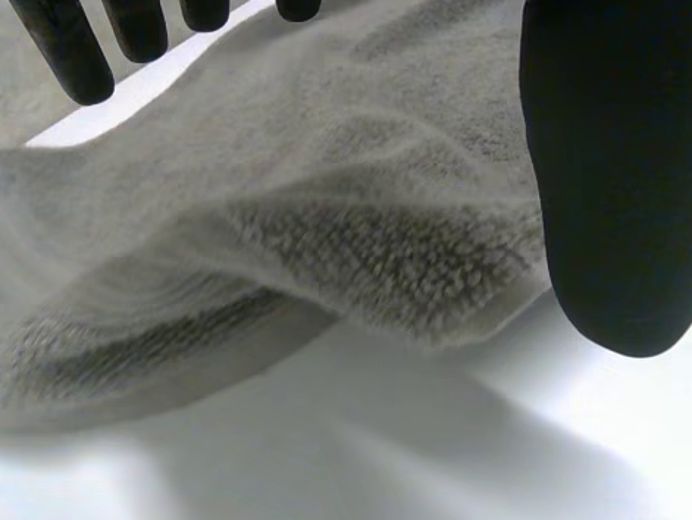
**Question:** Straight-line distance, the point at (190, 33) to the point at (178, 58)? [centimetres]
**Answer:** 6.1cm.

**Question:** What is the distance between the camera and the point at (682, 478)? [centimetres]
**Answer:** 16.4cm.

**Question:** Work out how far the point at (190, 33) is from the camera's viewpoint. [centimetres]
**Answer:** 65.0cm.

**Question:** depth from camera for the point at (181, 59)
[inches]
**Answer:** 23.6in.

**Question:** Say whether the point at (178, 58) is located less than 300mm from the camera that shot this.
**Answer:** No.

